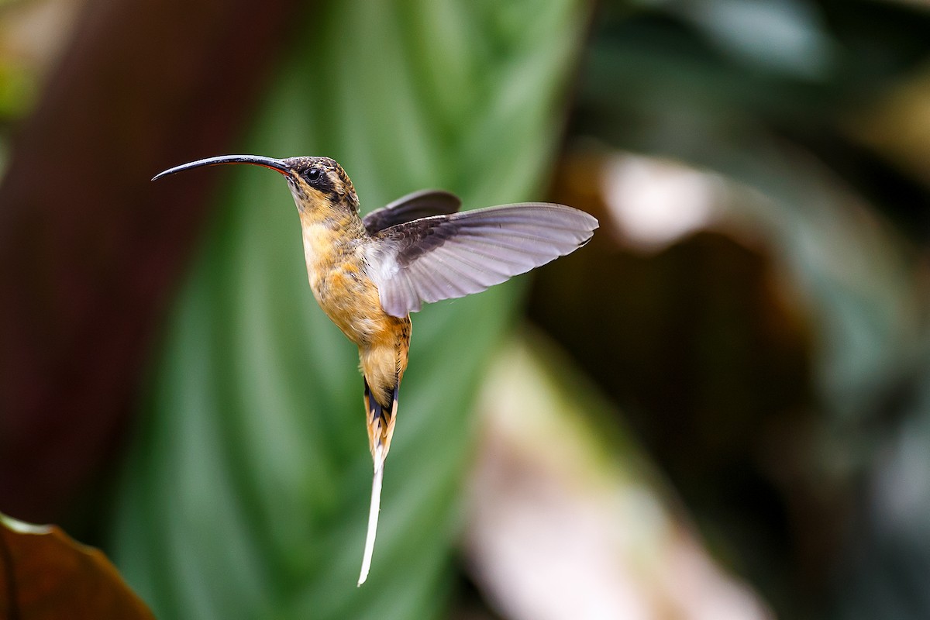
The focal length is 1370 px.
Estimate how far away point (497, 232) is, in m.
0.324
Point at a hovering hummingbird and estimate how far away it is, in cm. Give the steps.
Pixel: (404, 270)
Edges: (315, 297), (580, 211)
Size in the image = sqrt((580 - 315)^2 + (297 - 211)^2) = 279 px
Real size: about 6.7 cm
Depth = focal length * real size / size in the image = 1370 * 6.7 / 279 = 32.9 cm
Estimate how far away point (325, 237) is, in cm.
32.5
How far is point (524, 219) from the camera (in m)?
0.316
